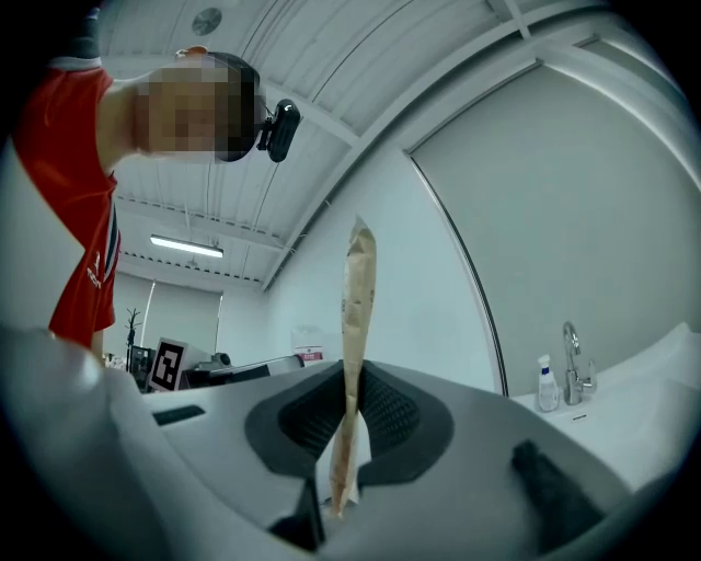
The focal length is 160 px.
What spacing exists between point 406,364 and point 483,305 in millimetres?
453

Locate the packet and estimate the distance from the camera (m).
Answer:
(357, 318), 0.091 m

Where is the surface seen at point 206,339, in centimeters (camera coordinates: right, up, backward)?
(-300.2, -124.4, -265.8)

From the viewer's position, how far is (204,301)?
2922 mm

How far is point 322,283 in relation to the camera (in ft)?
5.161

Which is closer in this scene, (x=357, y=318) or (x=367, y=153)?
(x=357, y=318)

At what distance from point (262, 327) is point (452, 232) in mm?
3754

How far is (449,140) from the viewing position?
2.922ft

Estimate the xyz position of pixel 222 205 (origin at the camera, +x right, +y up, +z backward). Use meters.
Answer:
(-1.669, 0.955, -1.721)

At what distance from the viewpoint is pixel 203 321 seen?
275.6 cm

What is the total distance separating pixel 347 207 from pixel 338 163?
1.459 feet

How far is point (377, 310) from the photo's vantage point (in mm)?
957

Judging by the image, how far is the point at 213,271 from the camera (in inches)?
119.58

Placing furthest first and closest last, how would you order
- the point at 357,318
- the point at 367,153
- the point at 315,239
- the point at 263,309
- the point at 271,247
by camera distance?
the point at 263,309 → the point at 271,247 → the point at 315,239 → the point at 367,153 → the point at 357,318

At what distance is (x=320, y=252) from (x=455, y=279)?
1402 millimetres

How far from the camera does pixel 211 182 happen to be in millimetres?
1403

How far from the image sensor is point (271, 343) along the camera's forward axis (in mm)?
2829

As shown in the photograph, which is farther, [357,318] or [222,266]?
[222,266]
